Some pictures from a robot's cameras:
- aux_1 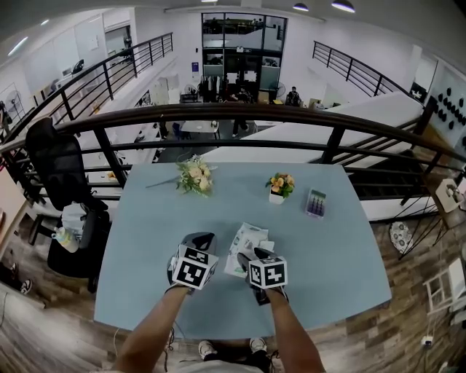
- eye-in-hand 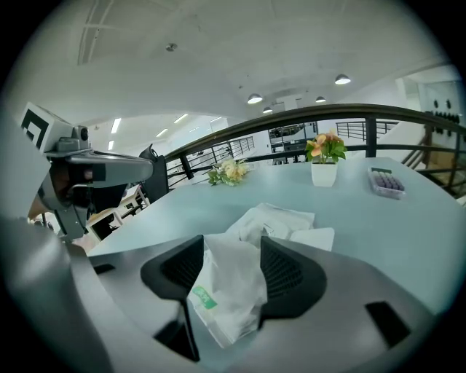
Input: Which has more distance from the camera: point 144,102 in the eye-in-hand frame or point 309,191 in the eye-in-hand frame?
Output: point 144,102 in the eye-in-hand frame
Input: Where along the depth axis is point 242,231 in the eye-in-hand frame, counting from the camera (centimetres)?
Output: 12.8
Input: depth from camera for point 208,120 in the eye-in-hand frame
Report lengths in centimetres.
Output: 480.7
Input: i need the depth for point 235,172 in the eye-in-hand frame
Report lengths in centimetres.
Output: 43.5
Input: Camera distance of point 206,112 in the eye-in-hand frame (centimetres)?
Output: 318.4
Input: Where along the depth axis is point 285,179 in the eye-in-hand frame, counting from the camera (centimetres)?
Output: 35.7
